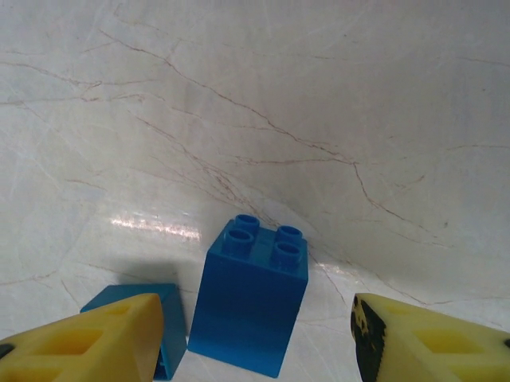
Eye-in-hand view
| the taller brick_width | 3 centimeters |
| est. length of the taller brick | 5 centimeters |
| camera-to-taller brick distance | 10 centimeters |
